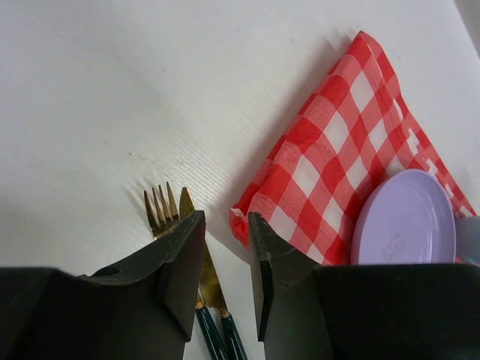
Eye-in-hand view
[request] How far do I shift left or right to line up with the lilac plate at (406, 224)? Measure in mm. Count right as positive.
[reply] 216
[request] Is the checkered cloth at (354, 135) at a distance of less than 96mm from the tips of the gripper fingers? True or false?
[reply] False.
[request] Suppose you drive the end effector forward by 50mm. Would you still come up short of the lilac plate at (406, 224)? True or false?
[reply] True.
